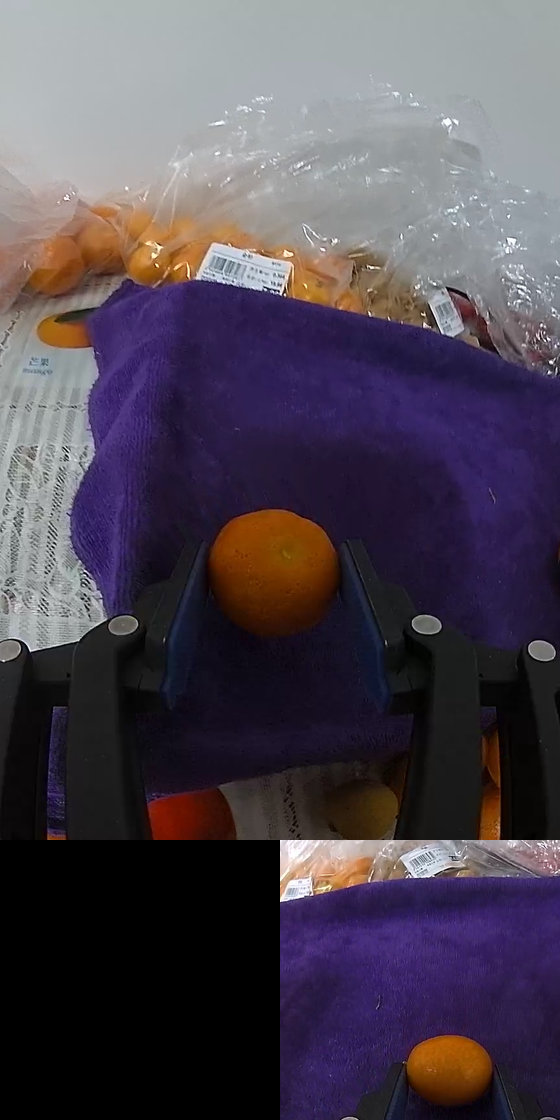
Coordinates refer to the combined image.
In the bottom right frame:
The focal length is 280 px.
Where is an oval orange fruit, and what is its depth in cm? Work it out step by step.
Pixel: (451, 1077)
Opposite edges: (406, 1071), (493, 1071)
Apparent size = 493 - 406 = 87 px
Real size ≈ 3.5 cm
Distance from the camera = focal length * real size / apparent size = 280 * 3.5 / 87 = 11.3 cm
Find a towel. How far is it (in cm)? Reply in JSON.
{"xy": [421, 972], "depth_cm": 18.3}
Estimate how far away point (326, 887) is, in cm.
25.0
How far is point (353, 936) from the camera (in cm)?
22.2
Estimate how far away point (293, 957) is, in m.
0.218
